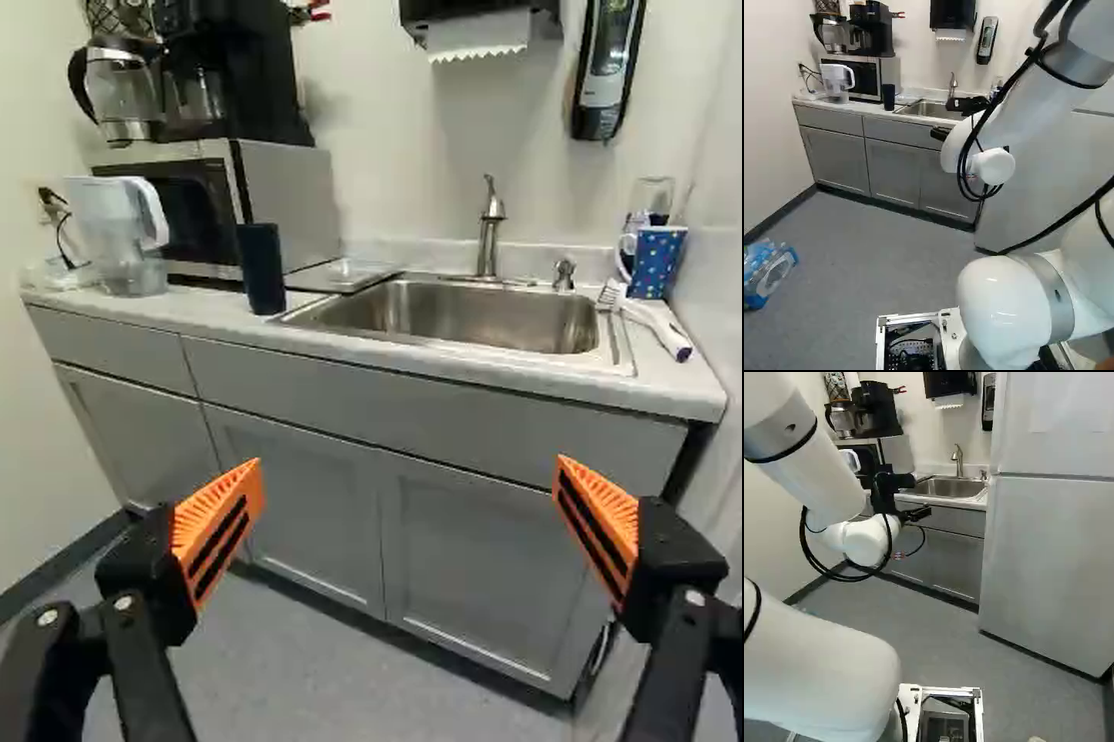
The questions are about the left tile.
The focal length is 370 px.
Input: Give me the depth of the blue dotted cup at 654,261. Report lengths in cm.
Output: 70.2 centimetres
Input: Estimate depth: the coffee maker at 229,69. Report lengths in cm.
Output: 85.6 centimetres
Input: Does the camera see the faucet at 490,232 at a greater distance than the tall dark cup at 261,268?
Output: yes
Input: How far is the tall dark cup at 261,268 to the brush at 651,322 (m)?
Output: 0.710 metres
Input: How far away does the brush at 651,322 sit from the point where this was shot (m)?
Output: 0.579 metres
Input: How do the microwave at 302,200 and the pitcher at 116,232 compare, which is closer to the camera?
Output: the pitcher
